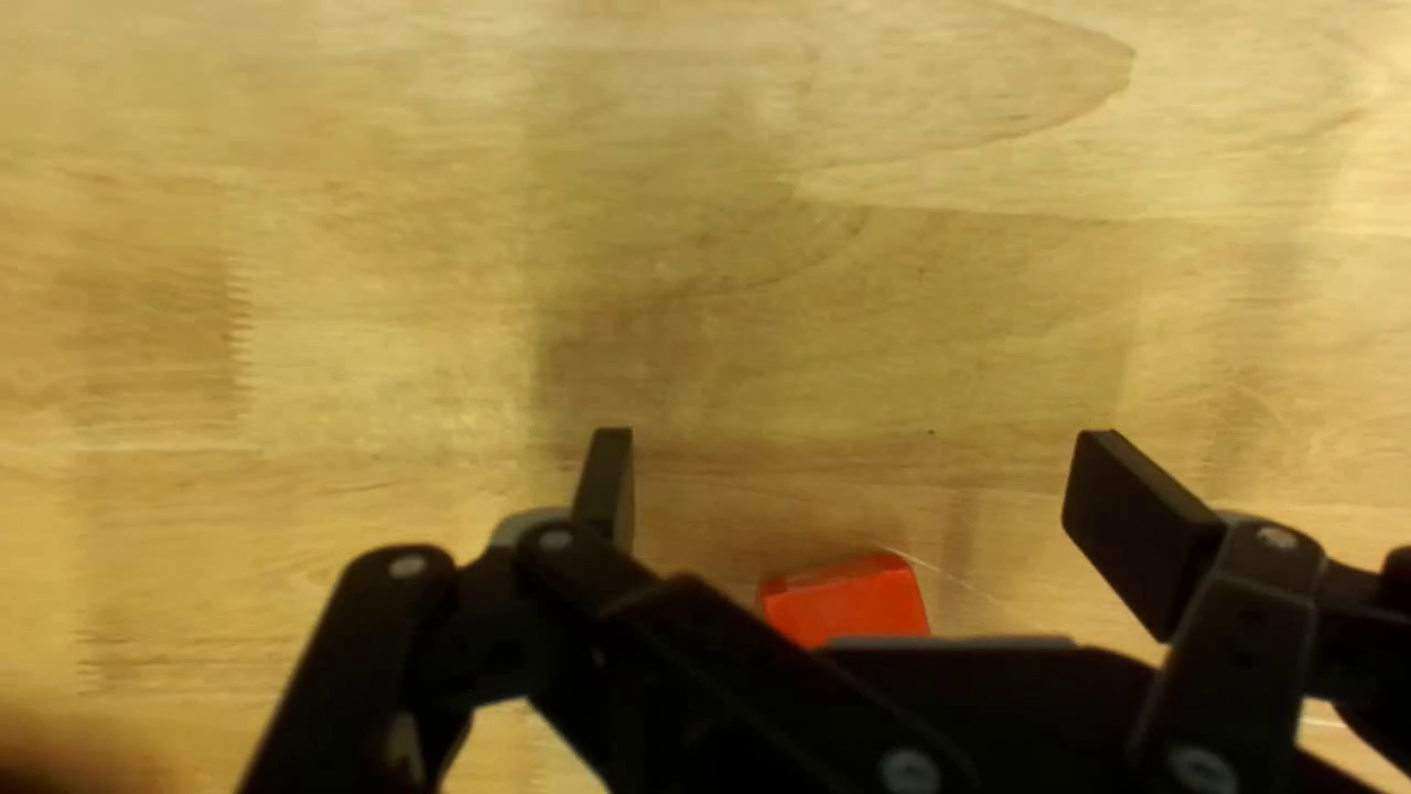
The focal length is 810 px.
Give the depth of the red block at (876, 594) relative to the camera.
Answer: 211 mm from the camera.
